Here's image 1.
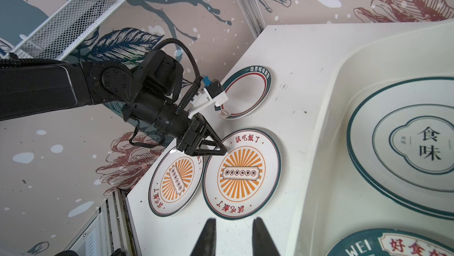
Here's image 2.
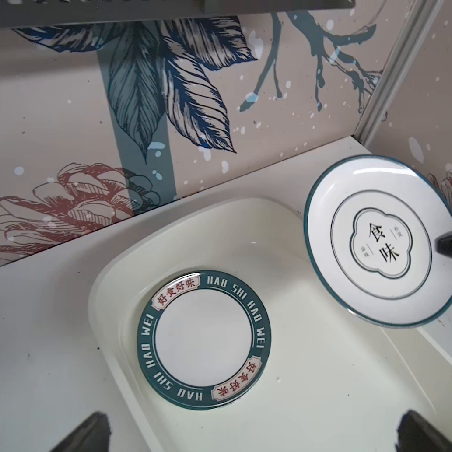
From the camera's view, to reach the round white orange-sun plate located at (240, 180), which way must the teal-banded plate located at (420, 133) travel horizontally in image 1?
left
